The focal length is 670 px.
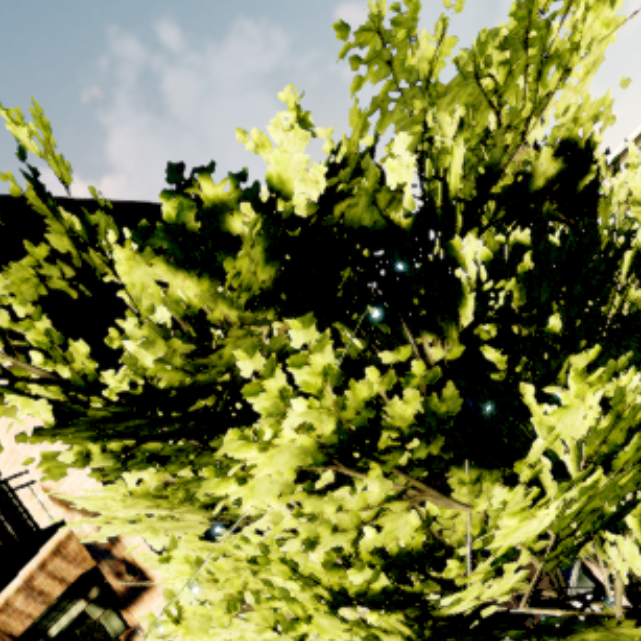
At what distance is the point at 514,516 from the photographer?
2.11 m

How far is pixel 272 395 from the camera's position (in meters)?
3.06

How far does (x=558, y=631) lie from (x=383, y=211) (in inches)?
104

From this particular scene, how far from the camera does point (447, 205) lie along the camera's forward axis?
3843 mm

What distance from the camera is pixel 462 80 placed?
3649mm

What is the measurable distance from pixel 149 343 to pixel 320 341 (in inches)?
74.0

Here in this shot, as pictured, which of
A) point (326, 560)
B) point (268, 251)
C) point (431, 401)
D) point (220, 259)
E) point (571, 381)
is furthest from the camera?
point (326, 560)

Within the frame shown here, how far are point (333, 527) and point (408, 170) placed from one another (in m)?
1.96

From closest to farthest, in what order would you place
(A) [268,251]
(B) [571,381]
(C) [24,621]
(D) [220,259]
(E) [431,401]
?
1. (B) [571,381]
2. (E) [431,401]
3. (A) [268,251]
4. (D) [220,259]
5. (C) [24,621]

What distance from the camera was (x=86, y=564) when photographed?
7746 mm

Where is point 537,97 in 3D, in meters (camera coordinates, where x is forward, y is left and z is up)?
(4.16, -1.28, 1.30)

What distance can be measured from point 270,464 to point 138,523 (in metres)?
2.78

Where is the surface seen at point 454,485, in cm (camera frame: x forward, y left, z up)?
(448, -90, -113)

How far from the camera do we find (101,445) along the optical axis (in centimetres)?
415

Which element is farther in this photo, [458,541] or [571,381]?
[458,541]

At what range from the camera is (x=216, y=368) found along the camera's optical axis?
3794mm

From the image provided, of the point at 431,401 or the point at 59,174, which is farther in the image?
the point at 59,174

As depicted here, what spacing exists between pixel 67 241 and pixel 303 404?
2004 mm

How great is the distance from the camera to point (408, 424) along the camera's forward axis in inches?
133

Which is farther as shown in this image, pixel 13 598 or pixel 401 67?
pixel 13 598

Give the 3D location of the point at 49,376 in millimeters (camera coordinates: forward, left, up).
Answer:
(4138, 1717, -365)

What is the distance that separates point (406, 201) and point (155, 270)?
1.68m

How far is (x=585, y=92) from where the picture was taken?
176 inches
